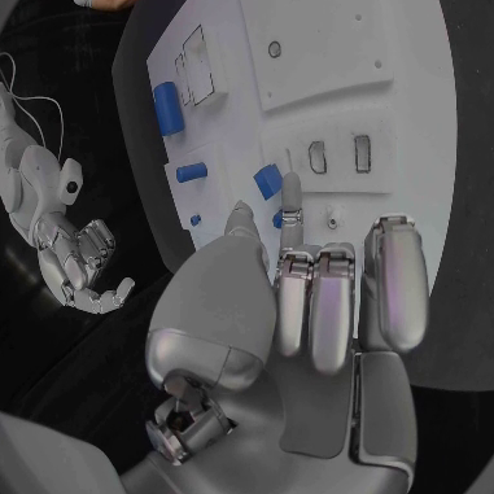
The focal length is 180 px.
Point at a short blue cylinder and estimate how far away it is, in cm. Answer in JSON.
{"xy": [170, 117], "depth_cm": 21.0}
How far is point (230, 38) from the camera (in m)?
0.143
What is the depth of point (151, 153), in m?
0.343
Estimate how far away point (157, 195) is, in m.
0.392
